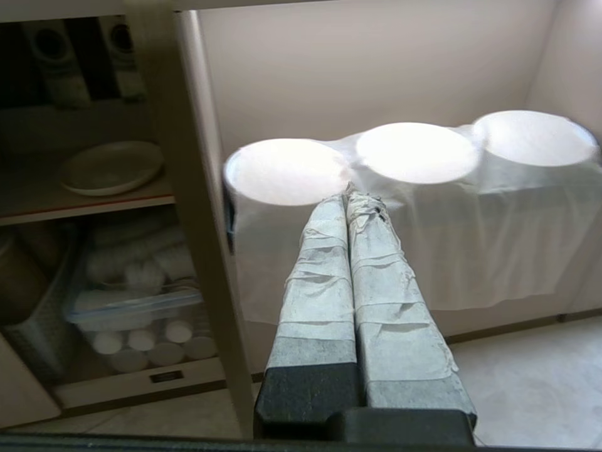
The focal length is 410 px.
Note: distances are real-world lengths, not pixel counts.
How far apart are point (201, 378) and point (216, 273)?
0.49 m

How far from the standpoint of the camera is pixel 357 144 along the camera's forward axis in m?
0.88

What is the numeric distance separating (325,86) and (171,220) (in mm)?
512

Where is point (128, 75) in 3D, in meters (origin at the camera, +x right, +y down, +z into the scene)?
(-0.366, -0.320, 0.863)

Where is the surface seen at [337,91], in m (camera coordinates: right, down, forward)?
(0.090, -0.331, 0.993)

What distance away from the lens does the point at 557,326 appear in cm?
107.6

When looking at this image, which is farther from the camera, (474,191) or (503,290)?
(503,290)

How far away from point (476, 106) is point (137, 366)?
1077 mm

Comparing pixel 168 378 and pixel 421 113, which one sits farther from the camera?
pixel 421 113

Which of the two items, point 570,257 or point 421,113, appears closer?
point 570,257

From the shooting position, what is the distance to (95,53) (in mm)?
833

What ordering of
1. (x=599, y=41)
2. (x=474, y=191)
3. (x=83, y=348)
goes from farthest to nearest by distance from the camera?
(x=83, y=348) → (x=599, y=41) → (x=474, y=191)

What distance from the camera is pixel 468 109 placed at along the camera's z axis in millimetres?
1080

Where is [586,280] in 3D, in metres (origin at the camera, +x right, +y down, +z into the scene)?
(0.728, 0.139, 0.999)

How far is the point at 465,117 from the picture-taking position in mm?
1090

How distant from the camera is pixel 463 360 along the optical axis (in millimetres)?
1002

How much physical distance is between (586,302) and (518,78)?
2.067ft

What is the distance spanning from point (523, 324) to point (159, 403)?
95.3cm

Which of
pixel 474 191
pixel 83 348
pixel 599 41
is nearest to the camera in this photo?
pixel 474 191

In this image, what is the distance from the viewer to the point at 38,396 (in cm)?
84.0

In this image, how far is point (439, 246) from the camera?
2.612ft

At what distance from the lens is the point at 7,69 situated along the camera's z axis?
82.4cm

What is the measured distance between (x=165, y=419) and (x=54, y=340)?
11.98 inches
